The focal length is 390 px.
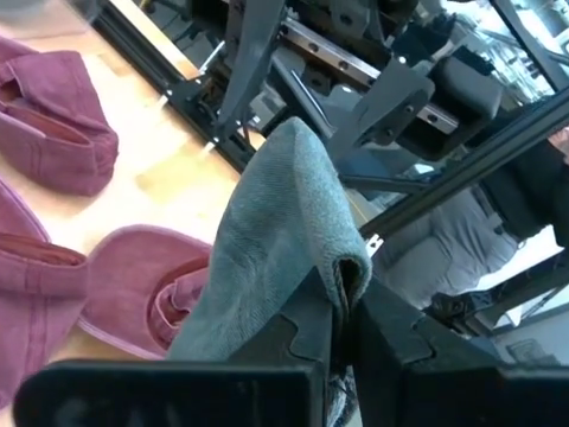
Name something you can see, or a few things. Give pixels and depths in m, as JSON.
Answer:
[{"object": "green hat", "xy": [339, 279], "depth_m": 0.087}]

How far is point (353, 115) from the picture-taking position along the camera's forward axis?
0.664ft

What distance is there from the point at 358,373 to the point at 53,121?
0.43 metres

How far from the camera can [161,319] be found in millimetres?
383

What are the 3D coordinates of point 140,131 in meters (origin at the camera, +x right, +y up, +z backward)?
(-0.212, 0.121, -0.567)

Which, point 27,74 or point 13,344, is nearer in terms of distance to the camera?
point 13,344

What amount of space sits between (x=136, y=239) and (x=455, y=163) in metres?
0.48

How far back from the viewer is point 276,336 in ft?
0.21

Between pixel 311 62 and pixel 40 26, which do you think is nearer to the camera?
pixel 311 62

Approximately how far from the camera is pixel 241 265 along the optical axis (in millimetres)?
129

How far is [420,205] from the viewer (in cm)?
63.6

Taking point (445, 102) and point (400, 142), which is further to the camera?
point (400, 142)

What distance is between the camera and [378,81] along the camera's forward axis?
0.662 feet

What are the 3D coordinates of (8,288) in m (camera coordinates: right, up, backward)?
(-0.215, -0.059, -0.299)

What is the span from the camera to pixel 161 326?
380mm

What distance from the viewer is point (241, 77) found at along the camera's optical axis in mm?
198

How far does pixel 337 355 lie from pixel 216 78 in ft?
1.98

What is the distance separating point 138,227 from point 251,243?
1.056ft
